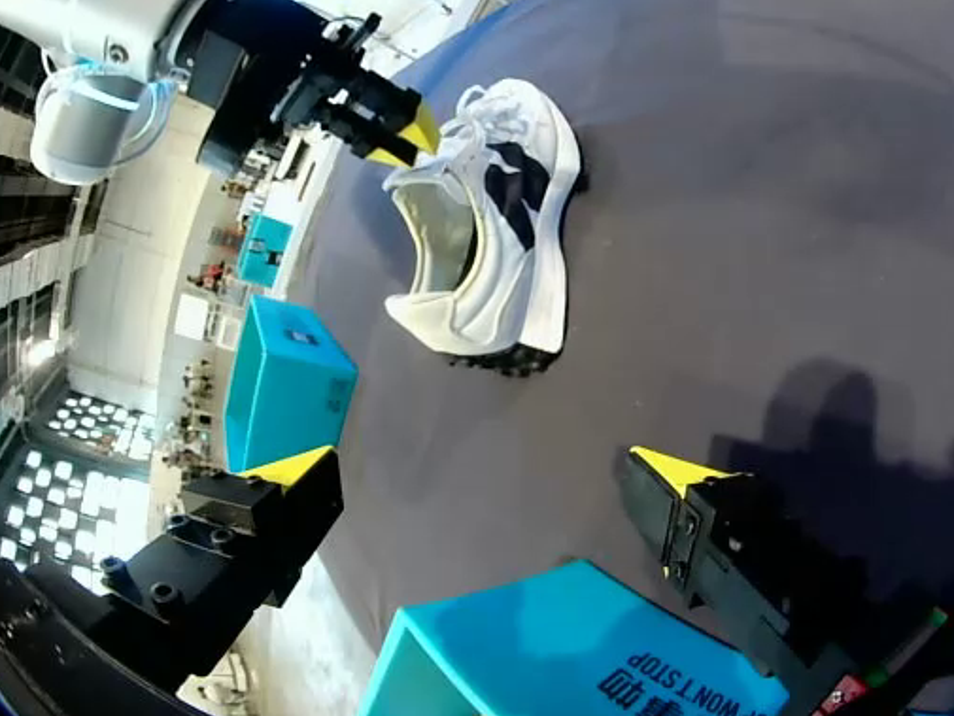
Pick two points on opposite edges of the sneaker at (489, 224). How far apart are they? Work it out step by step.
True size ~ 12.7 cm
Edge pixels: (401, 214), (559, 233)
Apparent size = sqrt((559 - 401)**2 + (233 - 214)**2) = 159 px
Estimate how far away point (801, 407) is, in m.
0.157
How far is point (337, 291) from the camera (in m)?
0.708
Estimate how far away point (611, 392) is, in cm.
25.3
